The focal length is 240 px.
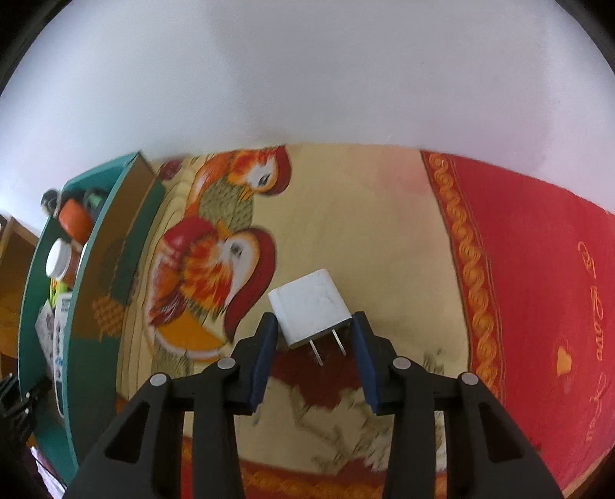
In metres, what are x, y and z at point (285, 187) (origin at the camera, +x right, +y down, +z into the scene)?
(-0.018, -0.051, 0.167)

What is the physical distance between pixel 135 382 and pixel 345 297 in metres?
0.158

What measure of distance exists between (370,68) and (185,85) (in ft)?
0.466

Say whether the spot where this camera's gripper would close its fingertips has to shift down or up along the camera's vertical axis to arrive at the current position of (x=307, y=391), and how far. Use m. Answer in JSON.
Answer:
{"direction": "down", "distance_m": 0.034}

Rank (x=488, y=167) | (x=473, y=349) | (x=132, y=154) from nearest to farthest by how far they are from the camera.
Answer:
(x=473, y=349) < (x=132, y=154) < (x=488, y=167)

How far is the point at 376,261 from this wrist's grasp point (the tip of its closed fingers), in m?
0.052

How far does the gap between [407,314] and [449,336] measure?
0.030 meters

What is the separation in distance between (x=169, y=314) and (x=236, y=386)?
9.6cm

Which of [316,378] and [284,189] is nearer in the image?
[316,378]

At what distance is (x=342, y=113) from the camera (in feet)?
0.526

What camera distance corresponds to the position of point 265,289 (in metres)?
0.137

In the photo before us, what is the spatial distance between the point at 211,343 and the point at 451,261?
0.156 meters

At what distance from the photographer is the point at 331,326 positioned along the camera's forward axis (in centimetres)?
11.1

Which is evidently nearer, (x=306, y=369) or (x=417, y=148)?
(x=306, y=369)

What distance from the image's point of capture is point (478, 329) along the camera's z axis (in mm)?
113

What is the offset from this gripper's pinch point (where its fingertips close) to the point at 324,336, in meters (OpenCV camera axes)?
(0.007, 0.006, -0.007)

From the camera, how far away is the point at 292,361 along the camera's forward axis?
0.119 meters

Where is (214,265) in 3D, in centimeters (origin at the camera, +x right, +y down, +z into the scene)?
(-6.2, 0.5, 14.7)

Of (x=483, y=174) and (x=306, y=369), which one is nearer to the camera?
(x=306, y=369)

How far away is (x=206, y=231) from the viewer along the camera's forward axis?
15.9cm

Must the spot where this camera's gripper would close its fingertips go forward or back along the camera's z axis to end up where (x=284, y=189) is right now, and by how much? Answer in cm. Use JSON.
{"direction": "forward", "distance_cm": 3.7}

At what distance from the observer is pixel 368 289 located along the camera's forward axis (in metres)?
0.131

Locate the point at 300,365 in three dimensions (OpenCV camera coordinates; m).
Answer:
(-0.005, 0.058, 0.117)

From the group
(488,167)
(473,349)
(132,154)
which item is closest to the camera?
(473,349)

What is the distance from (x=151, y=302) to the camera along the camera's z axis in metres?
0.141

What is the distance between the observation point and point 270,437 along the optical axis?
10.1 centimetres

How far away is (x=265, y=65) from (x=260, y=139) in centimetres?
7.0
